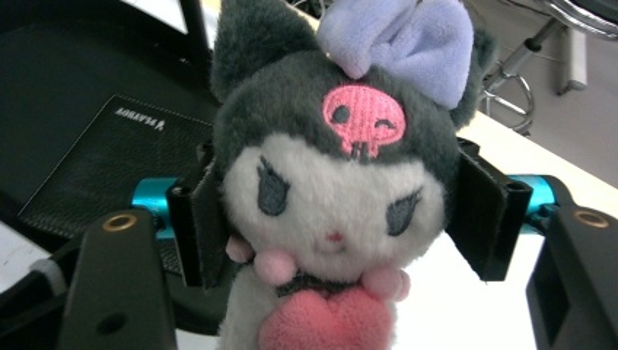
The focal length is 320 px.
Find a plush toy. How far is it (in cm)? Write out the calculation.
Position in the image: (349, 98)
Endpoints: (220, 175), (455, 175)
Span in the image = 455 - 220 = 235 px
True span ≈ 6.5 cm
Distance = focal length * true span / span in the image = 320 * 6.5 / 235 = 8.9 cm
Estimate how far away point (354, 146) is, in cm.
7.9
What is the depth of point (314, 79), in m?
0.08
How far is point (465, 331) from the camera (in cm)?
19.5
